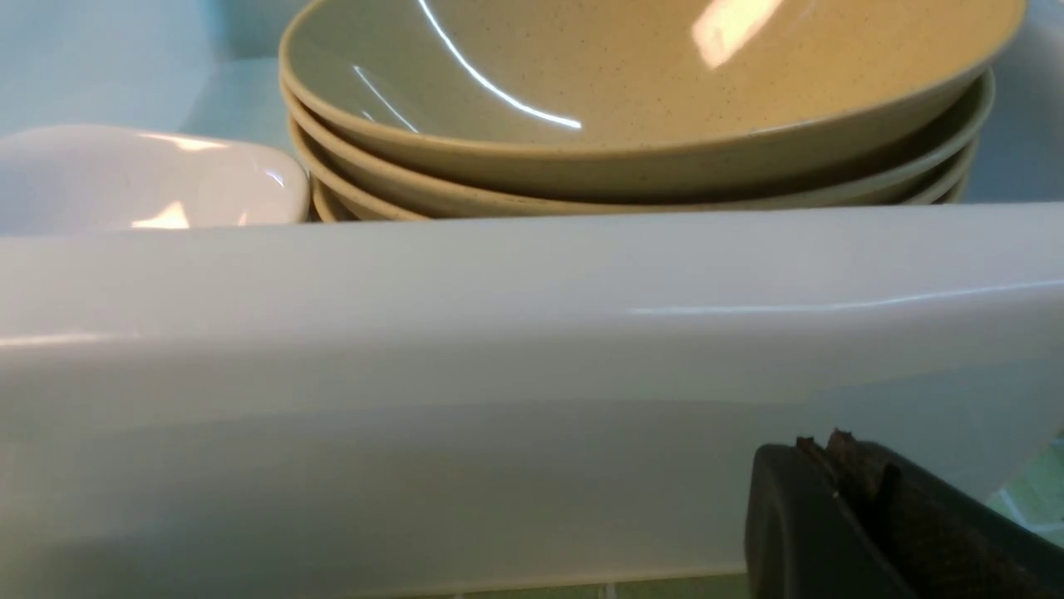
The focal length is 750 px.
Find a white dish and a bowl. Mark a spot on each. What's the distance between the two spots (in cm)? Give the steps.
White dish: pixel (94, 177), depth ≈ 26.9 cm
Bowl: pixel (622, 101), depth ≈ 32.3 cm
Difference across the image ≈ 19.9 cm
Depth difference = 32.3 - 26.9 = 5.4 cm
Straight-line distance = √(difference across the image² + depth difference²) = √(19.9² + 5.4²) = 20.6 cm
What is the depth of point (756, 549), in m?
0.11
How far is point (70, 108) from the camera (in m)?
0.38
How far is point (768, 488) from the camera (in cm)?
10.7
